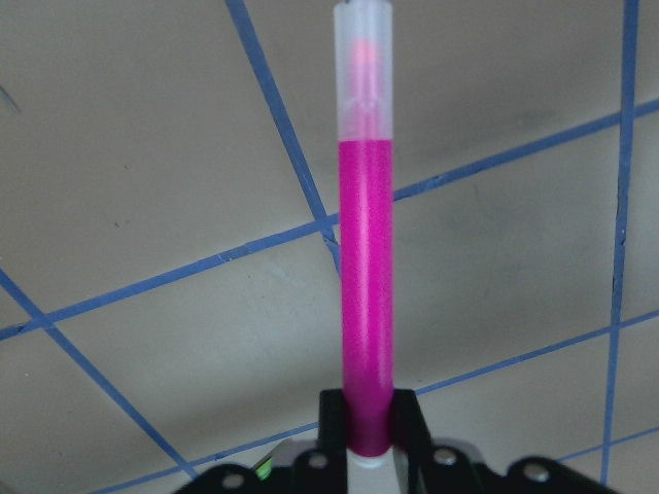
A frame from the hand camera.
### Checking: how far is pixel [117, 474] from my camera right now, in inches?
approximately 20 in

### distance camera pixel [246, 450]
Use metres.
approximately 0.52 m

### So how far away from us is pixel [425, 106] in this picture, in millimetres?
approximately 327 mm

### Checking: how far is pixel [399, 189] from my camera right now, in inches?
approximately 14 in

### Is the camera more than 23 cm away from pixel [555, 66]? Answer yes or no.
yes

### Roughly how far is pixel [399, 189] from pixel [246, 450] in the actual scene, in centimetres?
approximately 34 cm

